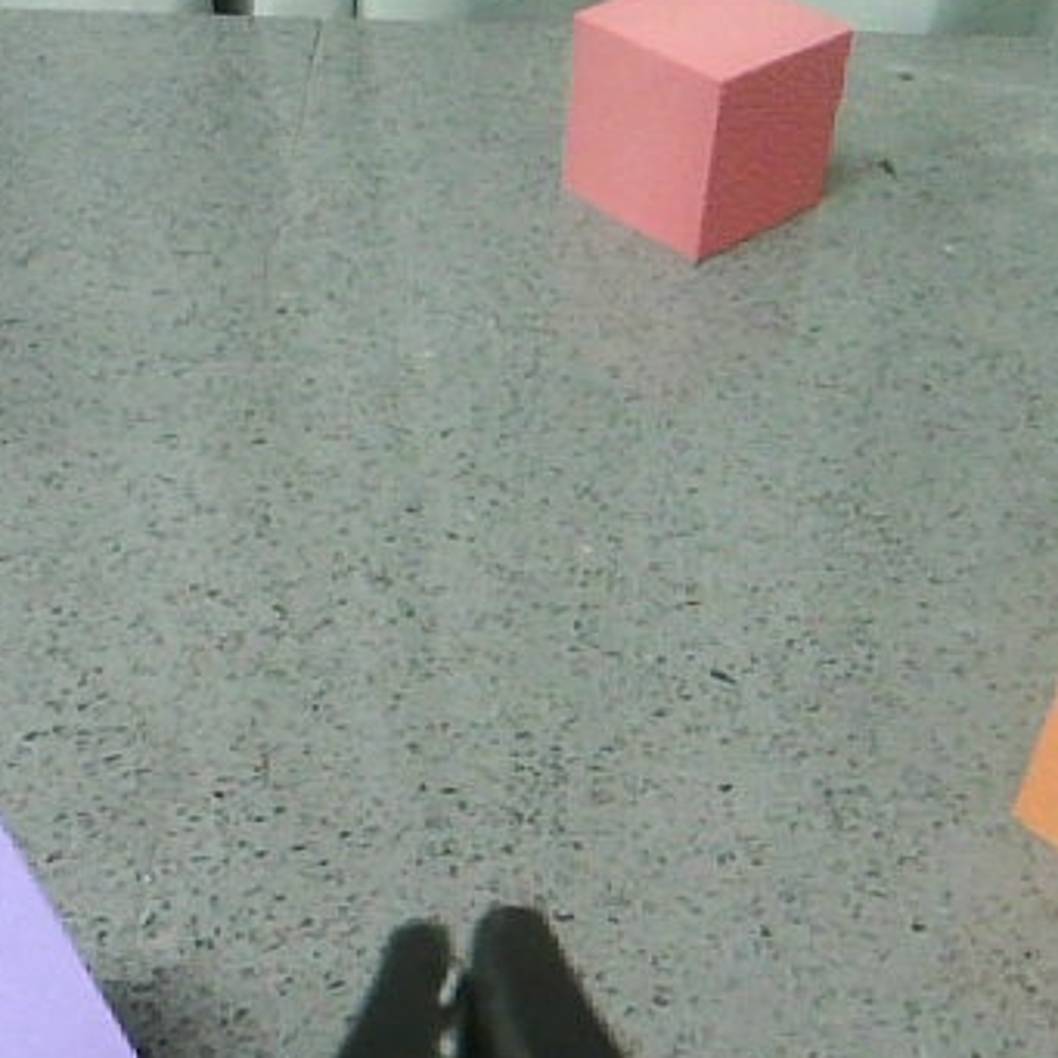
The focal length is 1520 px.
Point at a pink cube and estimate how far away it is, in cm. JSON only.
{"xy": [705, 76], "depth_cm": 44.6}
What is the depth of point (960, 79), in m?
0.582
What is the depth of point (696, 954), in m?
0.299
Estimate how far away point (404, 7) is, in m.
0.613
